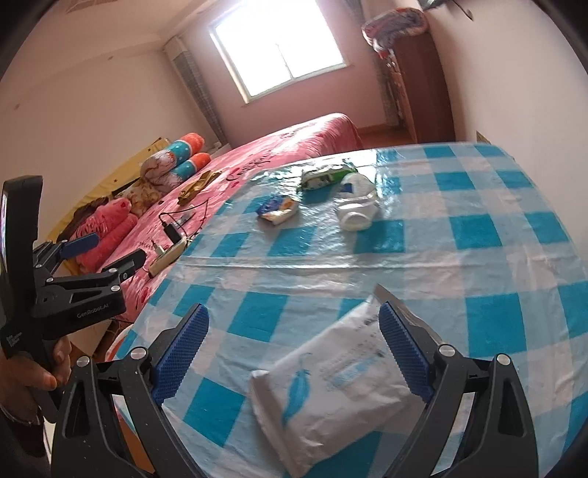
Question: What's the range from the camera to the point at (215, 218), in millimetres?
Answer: Approx. 434 mm.

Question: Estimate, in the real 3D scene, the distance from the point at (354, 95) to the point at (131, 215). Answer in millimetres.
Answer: Approx. 2560 mm.

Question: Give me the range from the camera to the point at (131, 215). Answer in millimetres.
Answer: Approx. 1519 mm.

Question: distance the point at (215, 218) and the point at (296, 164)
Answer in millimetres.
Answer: Approx. 222 mm.

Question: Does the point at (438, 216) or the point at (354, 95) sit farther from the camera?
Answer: The point at (354, 95).

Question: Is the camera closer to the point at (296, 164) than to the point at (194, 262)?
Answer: No.

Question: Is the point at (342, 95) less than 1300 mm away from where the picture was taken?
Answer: No.

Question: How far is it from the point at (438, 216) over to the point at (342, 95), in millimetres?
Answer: Approx. 2564 mm.

